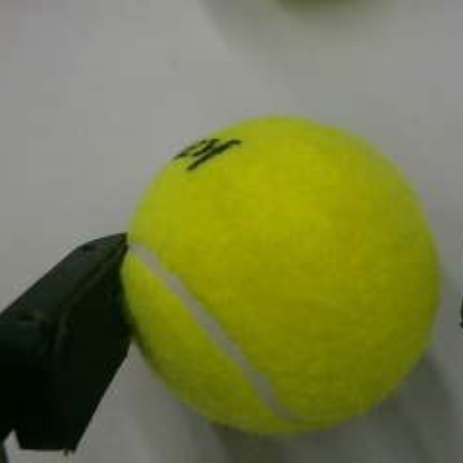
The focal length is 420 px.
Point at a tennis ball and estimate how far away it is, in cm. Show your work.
Pixel: (282, 274)
Endpoints: (225, 130), (335, 423)
Size in the image = √((335 − 225)² + (423 − 130)²) = 313 px
Real size ≈ 4.9 cm
Depth = focal length × real size / size in the image = 420 × 4.9 / 313 = 6.6 cm
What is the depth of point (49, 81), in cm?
16.0
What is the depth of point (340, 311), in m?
0.06
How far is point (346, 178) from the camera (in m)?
0.07
